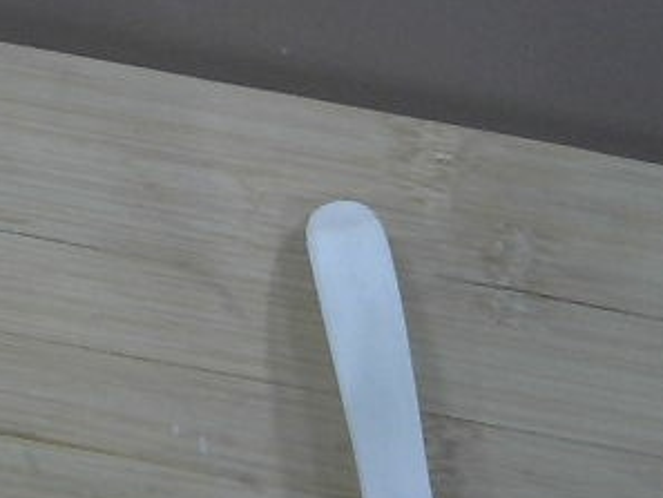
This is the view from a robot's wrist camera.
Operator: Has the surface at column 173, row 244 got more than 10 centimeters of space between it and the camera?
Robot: Yep.
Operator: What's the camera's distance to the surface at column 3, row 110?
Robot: From where the picture was taken, the surface at column 3, row 110 is about 22.1 centimeters away.
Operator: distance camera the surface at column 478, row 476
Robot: The depth of the surface at column 478, row 476 is 24.1 centimeters.
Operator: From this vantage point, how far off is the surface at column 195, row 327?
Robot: The surface at column 195, row 327 appears at a camera distance of 23.0 centimeters.
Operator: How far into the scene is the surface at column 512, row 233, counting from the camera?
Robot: The surface at column 512, row 233 has a depth from the camera of 23.8 centimeters.
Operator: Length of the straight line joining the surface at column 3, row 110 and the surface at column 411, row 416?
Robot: The actual distance between the surface at column 3, row 110 and the surface at column 411, row 416 is close to 11.0 centimeters.
